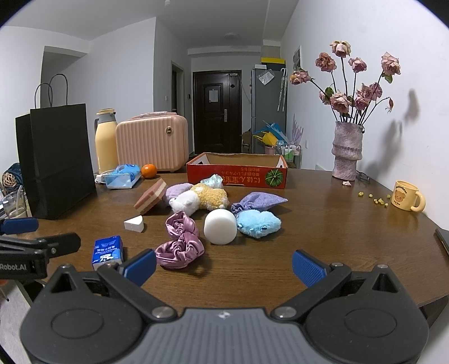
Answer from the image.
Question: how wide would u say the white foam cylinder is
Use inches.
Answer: 2.3 inches

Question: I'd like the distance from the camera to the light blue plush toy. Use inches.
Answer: 15.2 inches

